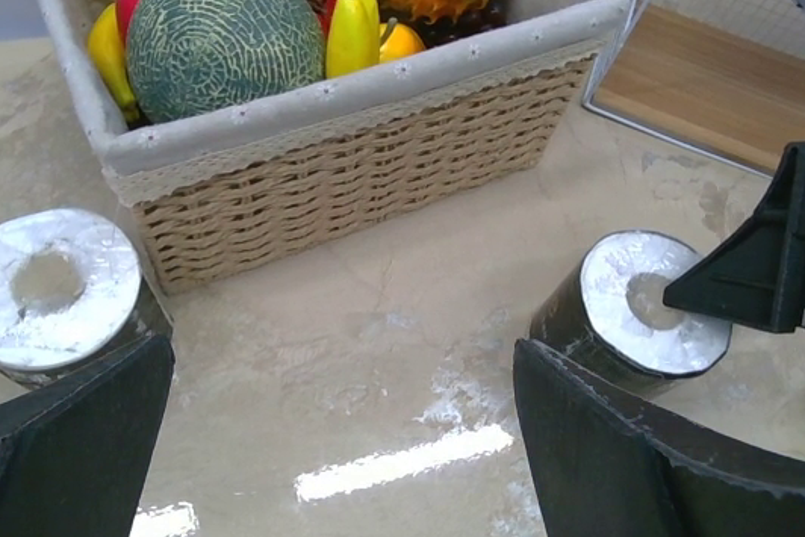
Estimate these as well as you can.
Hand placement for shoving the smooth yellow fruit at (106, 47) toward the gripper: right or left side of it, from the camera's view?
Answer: Left.
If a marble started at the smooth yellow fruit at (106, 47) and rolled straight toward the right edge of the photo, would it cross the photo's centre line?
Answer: Yes.
